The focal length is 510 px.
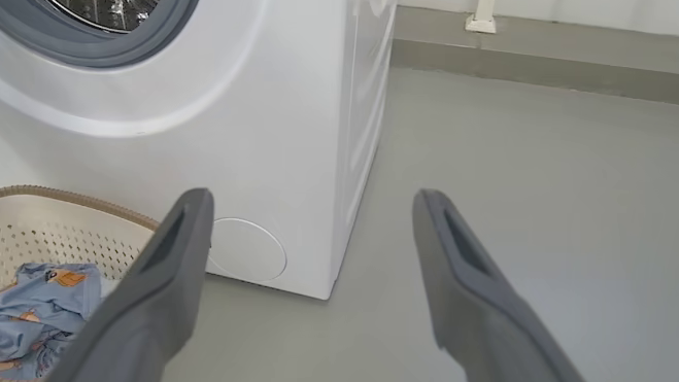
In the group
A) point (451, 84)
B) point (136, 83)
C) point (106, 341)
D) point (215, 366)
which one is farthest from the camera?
point (451, 84)

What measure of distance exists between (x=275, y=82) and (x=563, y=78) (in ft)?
3.037

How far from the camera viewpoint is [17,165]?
0.617m

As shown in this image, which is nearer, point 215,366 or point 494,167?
point 215,366

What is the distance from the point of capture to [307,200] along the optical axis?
1.757 feet

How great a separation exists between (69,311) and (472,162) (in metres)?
0.679

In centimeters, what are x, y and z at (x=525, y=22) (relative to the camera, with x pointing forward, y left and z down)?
(127.8, -46.8, -42.5)

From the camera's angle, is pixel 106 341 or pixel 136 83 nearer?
pixel 106 341

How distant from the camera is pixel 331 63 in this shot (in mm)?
426

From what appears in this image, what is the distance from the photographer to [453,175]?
0.896 metres

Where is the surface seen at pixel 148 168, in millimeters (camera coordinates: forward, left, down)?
(563, 215, -25)

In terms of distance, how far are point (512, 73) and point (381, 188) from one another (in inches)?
21.13

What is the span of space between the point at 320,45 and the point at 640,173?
0.751 m

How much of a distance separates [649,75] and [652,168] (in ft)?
0.984

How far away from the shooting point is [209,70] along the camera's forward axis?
0.478 metres

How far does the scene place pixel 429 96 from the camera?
111.8 cm

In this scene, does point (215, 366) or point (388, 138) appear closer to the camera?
point (215, 366)

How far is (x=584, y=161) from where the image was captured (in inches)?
37.65

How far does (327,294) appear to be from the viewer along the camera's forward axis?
631 mm

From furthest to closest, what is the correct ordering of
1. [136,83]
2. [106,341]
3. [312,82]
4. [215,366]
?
[215,366] > [136,83] > [312,82] > [106,341]

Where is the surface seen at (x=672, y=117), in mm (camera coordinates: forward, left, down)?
(1100, -691, -154)

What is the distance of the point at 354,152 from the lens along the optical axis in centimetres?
62.1

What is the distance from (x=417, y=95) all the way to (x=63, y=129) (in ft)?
2.475
